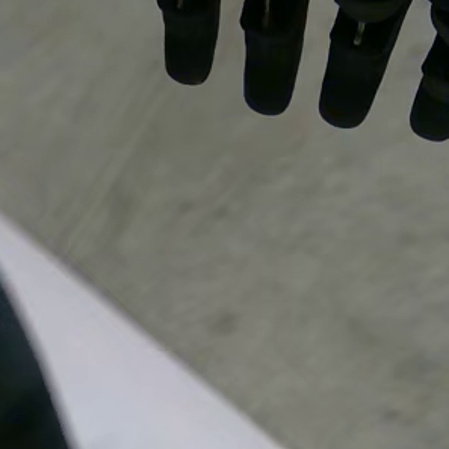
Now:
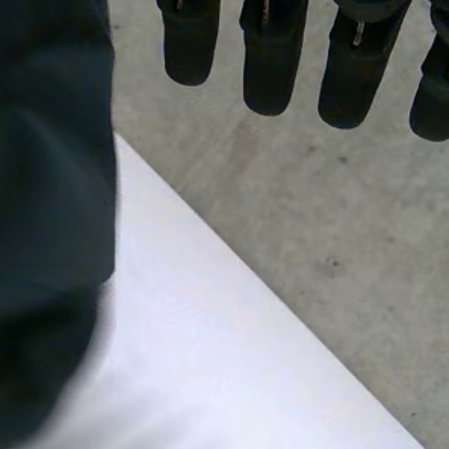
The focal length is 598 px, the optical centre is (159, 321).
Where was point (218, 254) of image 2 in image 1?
[106, 323]
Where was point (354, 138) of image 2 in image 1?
[232, 189]
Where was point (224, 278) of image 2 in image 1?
[114, 350]
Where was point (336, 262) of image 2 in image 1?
[229, 317]
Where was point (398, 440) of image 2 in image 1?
out of view
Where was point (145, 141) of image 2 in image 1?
[20, 211]
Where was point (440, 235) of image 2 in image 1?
[327, 279]
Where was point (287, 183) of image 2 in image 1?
[170, 241]
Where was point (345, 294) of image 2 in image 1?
[243, 348]
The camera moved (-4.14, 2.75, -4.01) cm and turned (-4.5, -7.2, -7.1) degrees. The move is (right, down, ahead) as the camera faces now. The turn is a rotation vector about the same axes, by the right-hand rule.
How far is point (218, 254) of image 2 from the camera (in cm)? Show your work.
Same point in image 1: (106, 323)
Lens distortion: small
Corrected for the turn = (106, 323) rotated by (4.5, 7.2, 7.1) degrees = (184, 274)
Parallax in x = 184 - 218 = -34 px
Pixels from centre = 184 - 159 = 25 px
Depth = (focal length * move right - pixels from centre * move ahead) / parallax = (598 * (-4.14) - 25 * (-4.01)) / (-34) = (-2475.72 - (-100.25)) / (-34) = -2375.47 / (-34) = 69.9 cm
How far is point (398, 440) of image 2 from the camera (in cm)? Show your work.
Same point in image 1: out of view, so can't triangulate
Depth by eye ~ 64.6 cm
